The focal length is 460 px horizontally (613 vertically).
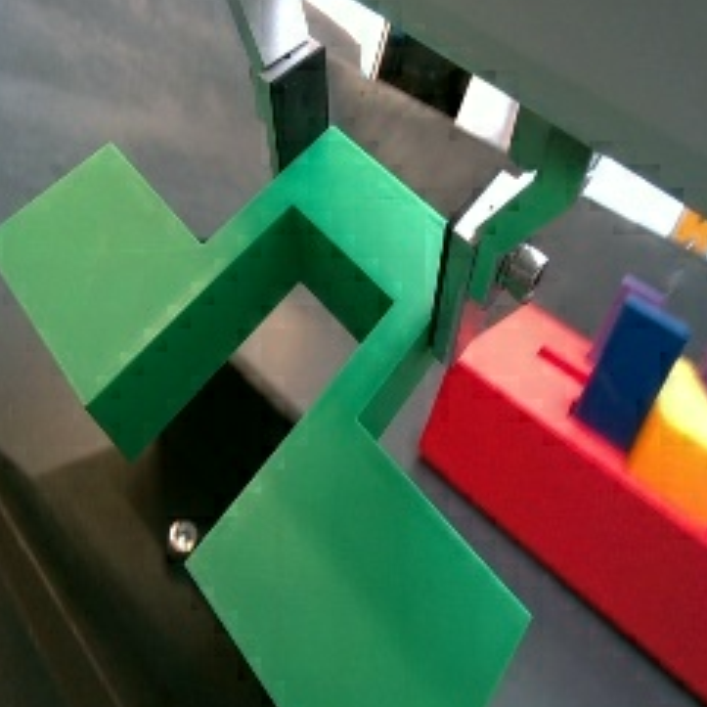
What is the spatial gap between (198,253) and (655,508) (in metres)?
0.216

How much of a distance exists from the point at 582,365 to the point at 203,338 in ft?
1.013

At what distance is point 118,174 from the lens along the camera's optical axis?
0.148 metres

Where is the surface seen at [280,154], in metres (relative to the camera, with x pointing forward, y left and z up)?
(0.154, 0.025, 0.051)

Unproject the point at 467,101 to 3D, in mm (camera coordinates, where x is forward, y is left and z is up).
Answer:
(623, -156, 258)

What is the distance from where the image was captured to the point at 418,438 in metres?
0.292

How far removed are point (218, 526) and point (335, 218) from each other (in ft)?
0.254

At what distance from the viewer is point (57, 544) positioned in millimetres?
135

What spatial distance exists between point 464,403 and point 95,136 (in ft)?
0.917

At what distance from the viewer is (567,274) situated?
50.2cm

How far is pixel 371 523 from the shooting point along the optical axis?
106 mm

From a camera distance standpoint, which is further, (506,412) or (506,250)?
(506,412)

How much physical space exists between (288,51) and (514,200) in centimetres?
8.4

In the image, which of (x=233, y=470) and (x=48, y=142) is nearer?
(x=233, y=470)

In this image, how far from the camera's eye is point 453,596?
9.9 centimetres

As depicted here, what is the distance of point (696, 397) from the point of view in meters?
0.278

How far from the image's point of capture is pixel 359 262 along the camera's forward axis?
0.450 ft

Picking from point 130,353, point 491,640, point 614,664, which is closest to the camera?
point 491,640

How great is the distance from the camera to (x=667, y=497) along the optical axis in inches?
8.67

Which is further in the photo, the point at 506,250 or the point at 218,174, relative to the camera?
the point at 218,174

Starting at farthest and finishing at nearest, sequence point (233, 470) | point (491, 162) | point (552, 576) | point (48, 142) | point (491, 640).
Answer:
1. point (491, 162)
2. point (48, 142)
3. point (552, 576)
4. point (233, 470)
5. point (491, 640)

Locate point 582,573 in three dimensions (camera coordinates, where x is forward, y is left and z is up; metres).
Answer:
(0.231, -0.116, -0.083)

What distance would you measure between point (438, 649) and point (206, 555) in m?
0.053
